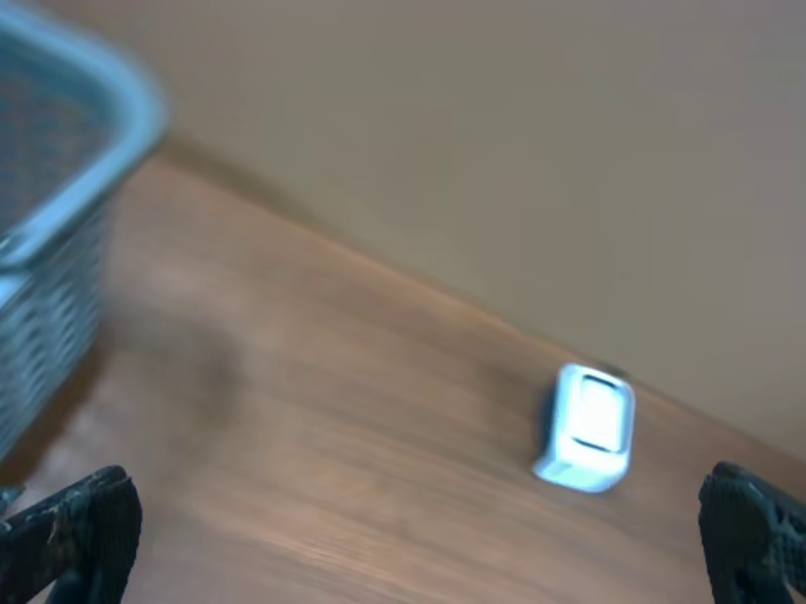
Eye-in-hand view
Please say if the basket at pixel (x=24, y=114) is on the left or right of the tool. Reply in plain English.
Left, I think.
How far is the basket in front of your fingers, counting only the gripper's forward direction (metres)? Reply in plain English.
About 0.338 meters along the axis.
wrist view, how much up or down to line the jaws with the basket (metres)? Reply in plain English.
A correction of 0.023 meters up.
